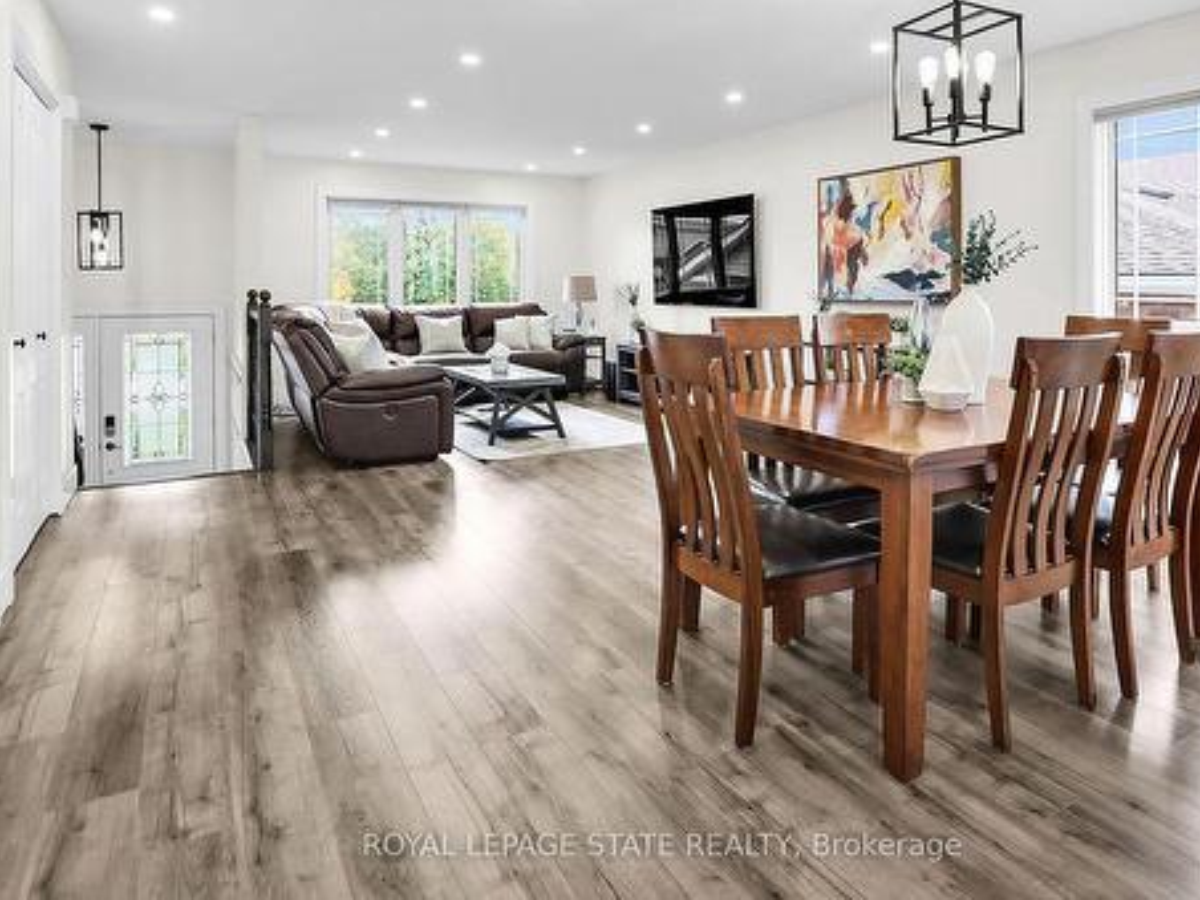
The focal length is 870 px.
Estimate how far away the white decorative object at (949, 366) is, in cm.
259.8
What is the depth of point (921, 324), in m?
2.811
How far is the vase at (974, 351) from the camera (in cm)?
265.6
